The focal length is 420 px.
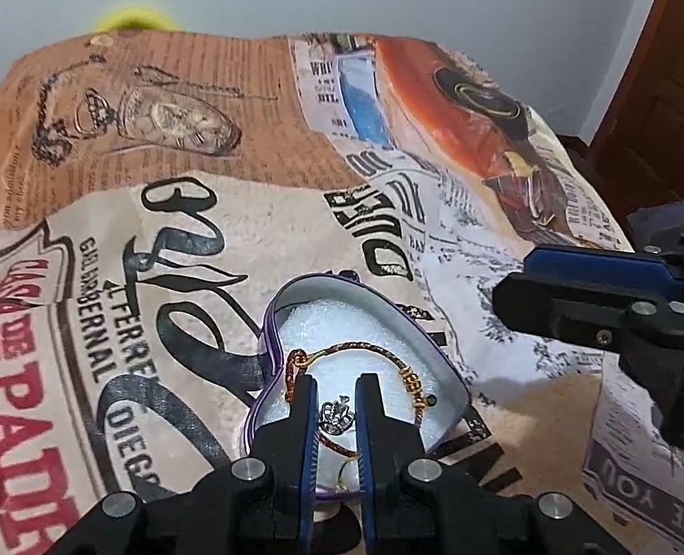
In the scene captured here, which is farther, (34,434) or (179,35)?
(179,35)

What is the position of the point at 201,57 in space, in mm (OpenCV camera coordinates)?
(-188, -297, 492)

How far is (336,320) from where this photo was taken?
0.655 ft

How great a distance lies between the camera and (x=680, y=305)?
85 millimetres

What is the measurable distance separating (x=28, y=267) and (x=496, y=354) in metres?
0.312

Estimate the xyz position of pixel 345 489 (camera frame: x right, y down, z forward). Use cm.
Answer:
(0.2, 8.3, 15.1)

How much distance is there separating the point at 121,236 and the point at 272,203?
0.109m

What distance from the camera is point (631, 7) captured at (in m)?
1.373

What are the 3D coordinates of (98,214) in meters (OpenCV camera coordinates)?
(-0.178, -0.046, 0.270)

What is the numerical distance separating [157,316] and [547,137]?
2.054 feet

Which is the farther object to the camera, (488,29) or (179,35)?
(488,29)

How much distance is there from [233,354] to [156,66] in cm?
43.7

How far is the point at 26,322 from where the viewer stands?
0.170 meters

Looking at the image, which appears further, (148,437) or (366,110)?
(366,110)

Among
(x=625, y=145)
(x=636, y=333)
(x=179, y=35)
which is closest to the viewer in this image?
(x=636, y=333)

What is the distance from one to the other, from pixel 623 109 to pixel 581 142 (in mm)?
332

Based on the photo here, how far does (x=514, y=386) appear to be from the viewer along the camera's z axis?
0.212 m

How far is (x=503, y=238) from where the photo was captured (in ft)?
1.220

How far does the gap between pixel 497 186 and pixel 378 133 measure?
0.166 meters

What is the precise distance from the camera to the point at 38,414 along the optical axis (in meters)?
0.148

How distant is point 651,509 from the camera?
0.154 metres

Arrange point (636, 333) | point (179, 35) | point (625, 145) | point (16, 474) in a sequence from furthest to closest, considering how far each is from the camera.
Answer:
point (625, 145) > point (179, 35) > point (16, 474) > point (636, 333)

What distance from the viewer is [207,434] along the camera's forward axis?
0.576ft
